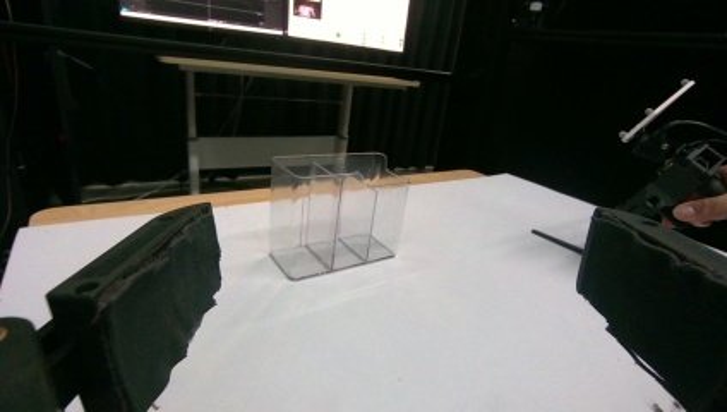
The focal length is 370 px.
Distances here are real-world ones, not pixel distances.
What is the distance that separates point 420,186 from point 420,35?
6.871 ft

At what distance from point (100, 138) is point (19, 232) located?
1.813m

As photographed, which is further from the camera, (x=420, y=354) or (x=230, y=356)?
(x=420, y=354)

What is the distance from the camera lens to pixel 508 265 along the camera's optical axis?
428 mm

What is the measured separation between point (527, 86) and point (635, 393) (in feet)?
4.869

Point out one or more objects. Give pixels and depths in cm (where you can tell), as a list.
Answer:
- screen [343, 18]
- organizer [335, 213]: 34.1 cm

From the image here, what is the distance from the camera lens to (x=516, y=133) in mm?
1570

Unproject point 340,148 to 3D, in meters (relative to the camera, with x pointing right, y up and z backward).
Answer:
(-0.123, 0.310, -1.989)

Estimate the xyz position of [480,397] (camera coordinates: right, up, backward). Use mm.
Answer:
(79, -128, -250)

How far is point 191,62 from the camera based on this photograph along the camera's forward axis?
116.1 cm

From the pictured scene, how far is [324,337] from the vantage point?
0.926 feet

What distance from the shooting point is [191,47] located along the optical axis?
101.8cm

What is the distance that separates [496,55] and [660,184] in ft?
4.297

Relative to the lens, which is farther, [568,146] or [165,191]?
[165,191]

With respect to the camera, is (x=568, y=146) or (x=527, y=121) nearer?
(x=568, y=146)

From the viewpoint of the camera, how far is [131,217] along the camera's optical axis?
421 millimetres

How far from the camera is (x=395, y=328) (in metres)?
0.302

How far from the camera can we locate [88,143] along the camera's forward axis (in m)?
1.834
